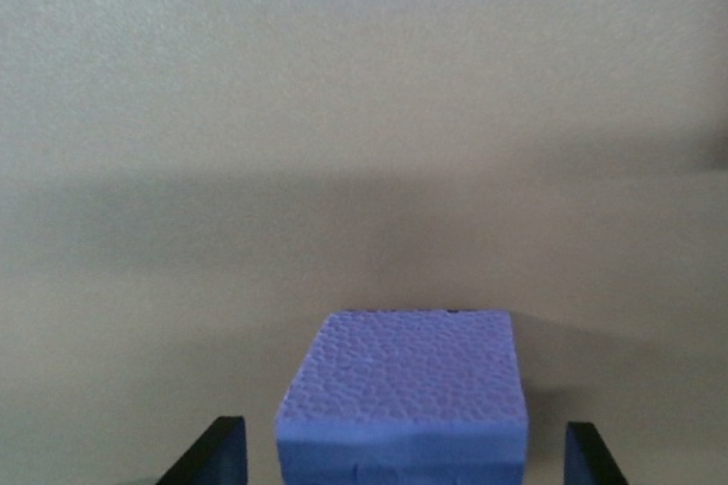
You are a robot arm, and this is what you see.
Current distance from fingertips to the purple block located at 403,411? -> 4.9 centimeters
